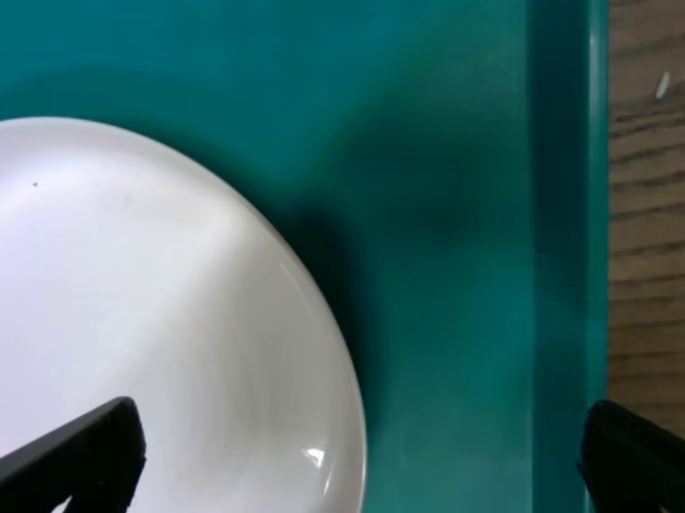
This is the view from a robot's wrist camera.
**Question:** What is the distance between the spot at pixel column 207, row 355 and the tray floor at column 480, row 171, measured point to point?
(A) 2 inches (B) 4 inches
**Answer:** B

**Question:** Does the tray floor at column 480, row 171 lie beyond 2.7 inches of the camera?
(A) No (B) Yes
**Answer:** B

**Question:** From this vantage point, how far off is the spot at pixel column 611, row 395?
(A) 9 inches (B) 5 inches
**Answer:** B

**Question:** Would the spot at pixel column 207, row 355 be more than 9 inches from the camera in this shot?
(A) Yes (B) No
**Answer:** B

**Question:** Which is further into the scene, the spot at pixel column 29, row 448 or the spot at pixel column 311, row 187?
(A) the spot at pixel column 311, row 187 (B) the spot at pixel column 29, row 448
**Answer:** A

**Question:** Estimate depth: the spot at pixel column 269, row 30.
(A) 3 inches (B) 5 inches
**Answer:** B

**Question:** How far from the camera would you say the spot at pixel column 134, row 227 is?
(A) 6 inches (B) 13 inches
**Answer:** A

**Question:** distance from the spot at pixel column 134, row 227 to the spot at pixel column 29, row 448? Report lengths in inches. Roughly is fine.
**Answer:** 4 inches

